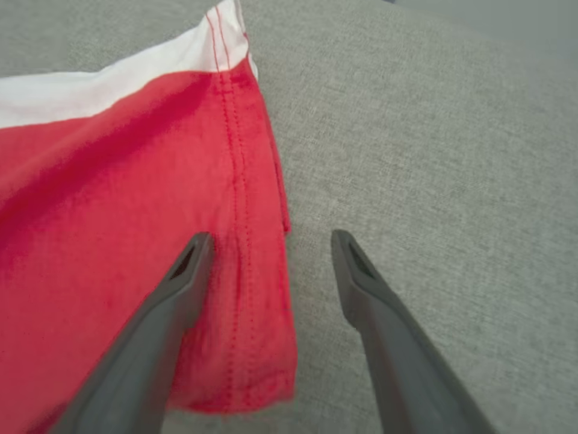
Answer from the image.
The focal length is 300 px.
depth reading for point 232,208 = 4.6 inches
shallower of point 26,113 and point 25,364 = Point 25,364
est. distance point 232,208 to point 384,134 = 3.2 inches
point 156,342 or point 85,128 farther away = Point 85,128
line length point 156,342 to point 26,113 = 5.2 inches
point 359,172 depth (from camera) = 5.4 inches
